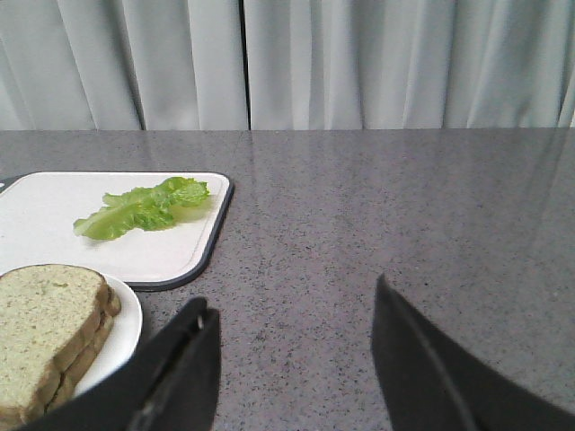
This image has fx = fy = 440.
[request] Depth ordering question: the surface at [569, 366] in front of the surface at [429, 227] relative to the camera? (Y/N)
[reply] Y
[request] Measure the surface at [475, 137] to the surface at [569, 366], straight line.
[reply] 471 millimeters
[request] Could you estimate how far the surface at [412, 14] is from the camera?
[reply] 679 millimeters
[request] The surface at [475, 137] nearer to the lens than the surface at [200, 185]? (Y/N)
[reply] N
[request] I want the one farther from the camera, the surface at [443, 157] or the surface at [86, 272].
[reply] the surface at [443, 157]
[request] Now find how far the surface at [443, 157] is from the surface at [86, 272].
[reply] 517 millimeters
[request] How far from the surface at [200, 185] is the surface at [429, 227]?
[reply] 278 millimeters
